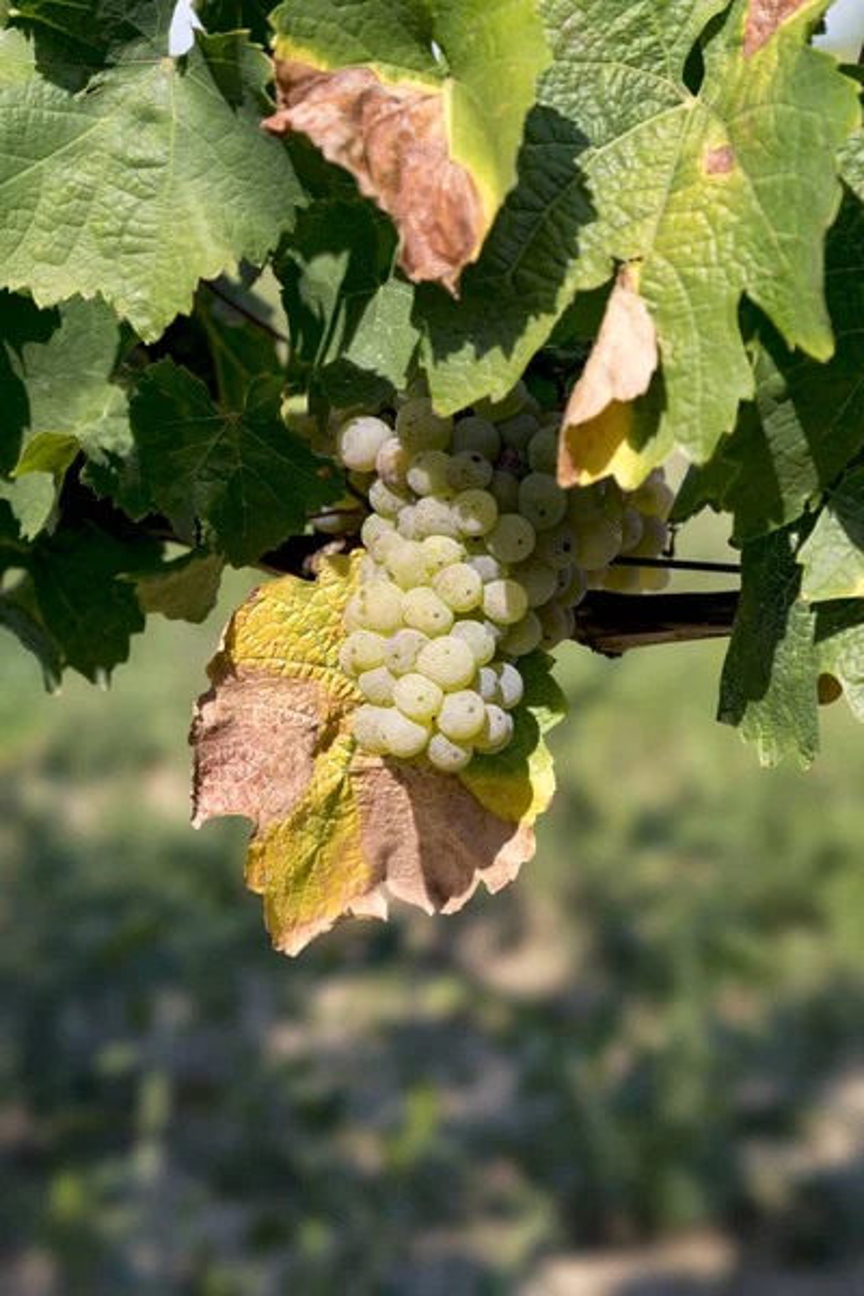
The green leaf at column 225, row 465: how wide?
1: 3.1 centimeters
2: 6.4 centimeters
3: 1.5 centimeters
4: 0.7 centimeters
2

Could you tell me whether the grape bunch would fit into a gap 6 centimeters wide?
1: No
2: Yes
1

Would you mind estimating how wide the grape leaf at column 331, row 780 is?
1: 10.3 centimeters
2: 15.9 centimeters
1

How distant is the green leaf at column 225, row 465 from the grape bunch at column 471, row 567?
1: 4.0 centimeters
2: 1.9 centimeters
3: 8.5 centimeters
3

